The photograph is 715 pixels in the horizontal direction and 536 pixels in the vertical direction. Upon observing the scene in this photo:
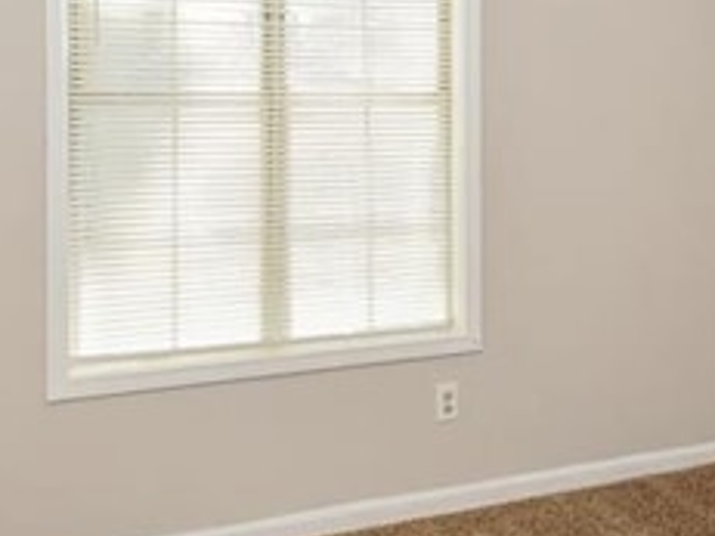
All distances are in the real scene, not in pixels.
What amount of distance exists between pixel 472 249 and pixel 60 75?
1453 millimetres

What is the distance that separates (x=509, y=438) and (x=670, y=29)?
1.60m

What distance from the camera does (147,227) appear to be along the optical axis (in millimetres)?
3277

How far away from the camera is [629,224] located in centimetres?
382

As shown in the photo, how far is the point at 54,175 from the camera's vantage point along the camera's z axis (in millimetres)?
3079

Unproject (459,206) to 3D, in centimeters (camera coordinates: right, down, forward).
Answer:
(36, -22, 360)

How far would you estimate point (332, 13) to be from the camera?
11.1 feet

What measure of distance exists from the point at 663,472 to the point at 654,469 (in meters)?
0.04

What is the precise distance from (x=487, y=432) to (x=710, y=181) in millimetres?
1273

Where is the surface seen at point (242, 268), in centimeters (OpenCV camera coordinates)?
(-36, -1, 341)

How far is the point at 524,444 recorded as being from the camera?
12.4ft

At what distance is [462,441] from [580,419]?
0.47 m

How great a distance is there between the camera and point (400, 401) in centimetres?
360

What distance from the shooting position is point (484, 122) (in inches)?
140

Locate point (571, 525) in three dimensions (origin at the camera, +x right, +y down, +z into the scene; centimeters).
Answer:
(71, 82, 354)

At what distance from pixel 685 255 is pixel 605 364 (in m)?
0.52

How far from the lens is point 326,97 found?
3.42 m

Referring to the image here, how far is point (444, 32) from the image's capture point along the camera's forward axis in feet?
11.6
